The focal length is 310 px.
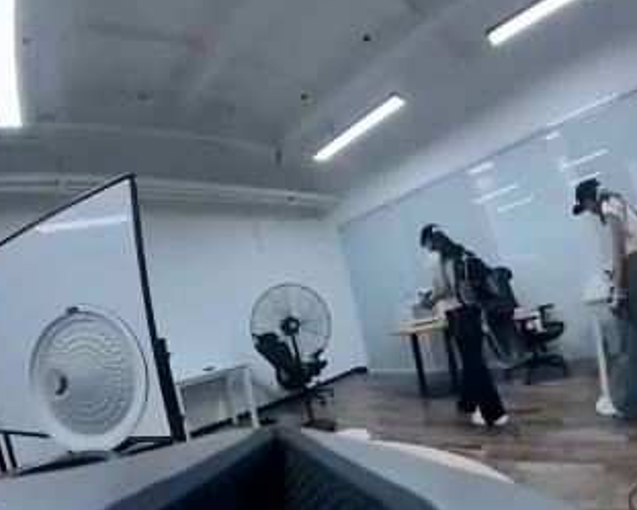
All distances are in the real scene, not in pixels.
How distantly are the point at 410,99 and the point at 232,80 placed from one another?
7.590 feet

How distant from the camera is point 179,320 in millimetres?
3082

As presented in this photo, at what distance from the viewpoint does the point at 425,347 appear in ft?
12.47

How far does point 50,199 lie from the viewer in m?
2.50

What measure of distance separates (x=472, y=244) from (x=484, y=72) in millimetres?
2039

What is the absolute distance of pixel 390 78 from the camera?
11.405 ft

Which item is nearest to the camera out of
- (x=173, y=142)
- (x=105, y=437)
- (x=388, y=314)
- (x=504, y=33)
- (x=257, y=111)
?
(x=105, y=437)

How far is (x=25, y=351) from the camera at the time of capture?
0.89 meters

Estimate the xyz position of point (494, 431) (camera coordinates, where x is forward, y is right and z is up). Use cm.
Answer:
(184.7, 126.5, -119.9)

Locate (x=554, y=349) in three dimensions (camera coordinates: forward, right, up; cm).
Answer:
(272.9, 243.9, -91.2)

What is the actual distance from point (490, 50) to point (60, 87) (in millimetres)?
4670

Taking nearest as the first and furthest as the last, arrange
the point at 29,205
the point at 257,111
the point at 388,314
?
the point at 29,205
the point at 257,111
the point at 388,314

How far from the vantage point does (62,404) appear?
0.41m

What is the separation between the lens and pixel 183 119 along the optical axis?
11.084 ft

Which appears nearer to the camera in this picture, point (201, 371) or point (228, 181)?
point (201, 371)

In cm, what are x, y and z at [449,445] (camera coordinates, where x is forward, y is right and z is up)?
(184.0, 93.0, -128.0)

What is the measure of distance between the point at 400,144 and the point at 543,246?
7.210 ft

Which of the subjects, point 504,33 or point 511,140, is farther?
point 511,140

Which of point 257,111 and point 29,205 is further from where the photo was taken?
point 257,111

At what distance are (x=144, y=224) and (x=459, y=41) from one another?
410.3 centimetres

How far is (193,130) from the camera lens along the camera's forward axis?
346.0cm

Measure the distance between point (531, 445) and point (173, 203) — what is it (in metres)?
4.06

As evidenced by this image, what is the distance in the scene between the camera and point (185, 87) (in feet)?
9.84
